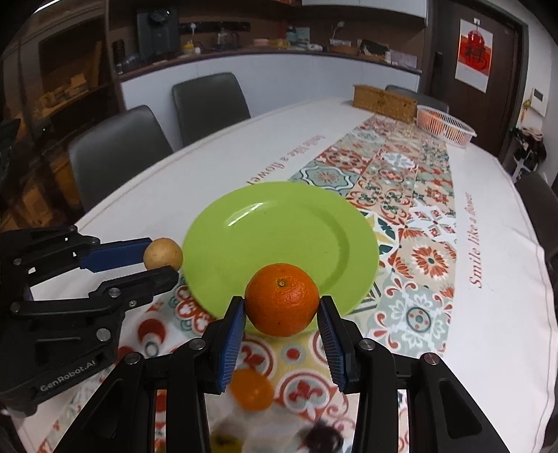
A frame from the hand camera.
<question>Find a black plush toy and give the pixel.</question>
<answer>Can't see any black plush toy</answer>
<question>Do you have the orange in sight? (yes/no)</question>
<answer>Yes</answer>
